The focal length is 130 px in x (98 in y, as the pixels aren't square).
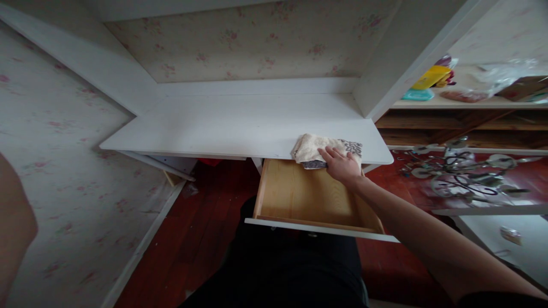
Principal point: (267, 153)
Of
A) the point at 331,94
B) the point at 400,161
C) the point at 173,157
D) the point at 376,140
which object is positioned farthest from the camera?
the point at 400,161

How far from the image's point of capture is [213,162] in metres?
1.34

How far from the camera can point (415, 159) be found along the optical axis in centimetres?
128.7

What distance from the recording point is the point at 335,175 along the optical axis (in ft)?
1.22

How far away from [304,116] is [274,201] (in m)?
0.55

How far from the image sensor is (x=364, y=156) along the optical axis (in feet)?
1.59

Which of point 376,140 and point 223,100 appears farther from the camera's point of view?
point 223,100

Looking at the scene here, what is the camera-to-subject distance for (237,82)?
761 mm

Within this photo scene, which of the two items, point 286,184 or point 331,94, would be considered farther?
point 331,94

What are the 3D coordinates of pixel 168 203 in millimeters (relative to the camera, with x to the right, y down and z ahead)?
(-902, 609, 1209)

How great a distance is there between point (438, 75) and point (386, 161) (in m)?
0.96

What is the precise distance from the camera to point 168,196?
47.52 inches

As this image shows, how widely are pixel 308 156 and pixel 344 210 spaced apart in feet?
1.08

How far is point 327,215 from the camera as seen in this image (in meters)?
0.49

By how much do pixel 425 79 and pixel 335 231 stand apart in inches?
47.53

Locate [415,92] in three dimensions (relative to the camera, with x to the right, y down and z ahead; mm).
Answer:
(957, -512, 847)

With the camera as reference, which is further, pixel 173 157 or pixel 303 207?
pixel 173 157

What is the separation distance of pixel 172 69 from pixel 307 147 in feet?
3.06

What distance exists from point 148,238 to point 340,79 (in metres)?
1.98

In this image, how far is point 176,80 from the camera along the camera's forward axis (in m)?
0.79

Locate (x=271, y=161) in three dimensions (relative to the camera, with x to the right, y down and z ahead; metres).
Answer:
(0.023, 0.053, 0.660)

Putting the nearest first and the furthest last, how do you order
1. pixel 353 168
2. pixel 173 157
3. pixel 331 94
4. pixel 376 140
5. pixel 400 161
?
pixel 353 168 → pixel 376 140 → pixel 331 94 → pixel 173 157 → pixel 400 161

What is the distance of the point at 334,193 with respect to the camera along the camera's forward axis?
543 mm
